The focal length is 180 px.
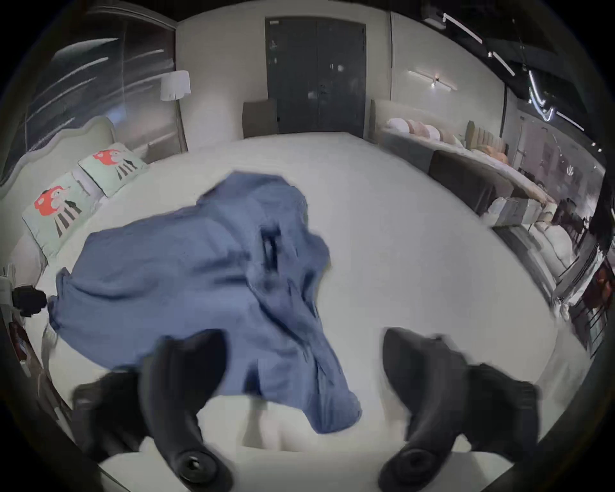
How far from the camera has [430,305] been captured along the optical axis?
174mm

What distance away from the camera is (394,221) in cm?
29.1

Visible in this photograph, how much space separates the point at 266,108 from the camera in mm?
1463

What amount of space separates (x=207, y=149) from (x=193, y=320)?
1.149 metres

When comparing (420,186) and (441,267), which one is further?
(420,186)

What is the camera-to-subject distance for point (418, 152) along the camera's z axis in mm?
1489

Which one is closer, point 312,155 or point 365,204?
point 365,204

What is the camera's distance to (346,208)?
12.48 inches

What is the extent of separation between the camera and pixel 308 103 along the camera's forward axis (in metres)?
2.112

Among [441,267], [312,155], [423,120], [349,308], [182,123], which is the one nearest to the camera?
[349,308]

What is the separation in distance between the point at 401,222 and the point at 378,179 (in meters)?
0.195

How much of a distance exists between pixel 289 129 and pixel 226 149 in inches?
76.88

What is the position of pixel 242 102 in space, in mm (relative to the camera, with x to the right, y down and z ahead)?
(-919, -2034, 1925)

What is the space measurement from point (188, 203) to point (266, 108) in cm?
171.3

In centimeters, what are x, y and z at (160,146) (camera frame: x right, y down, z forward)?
(-184.6, -126.8, 156.1)

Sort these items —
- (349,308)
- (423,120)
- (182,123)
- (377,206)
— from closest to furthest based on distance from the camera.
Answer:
(349,308) < (377,206) < (182,123) < (423,120)

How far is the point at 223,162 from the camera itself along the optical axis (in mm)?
602

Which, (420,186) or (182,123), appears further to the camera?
(182,123)

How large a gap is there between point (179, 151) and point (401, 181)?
9.392ft

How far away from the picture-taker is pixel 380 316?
0.169 metres

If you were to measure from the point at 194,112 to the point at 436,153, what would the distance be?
306.8cm

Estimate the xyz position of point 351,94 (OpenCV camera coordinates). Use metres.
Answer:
(0.661, -2.284, 2.046)

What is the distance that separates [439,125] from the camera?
6.881 ft
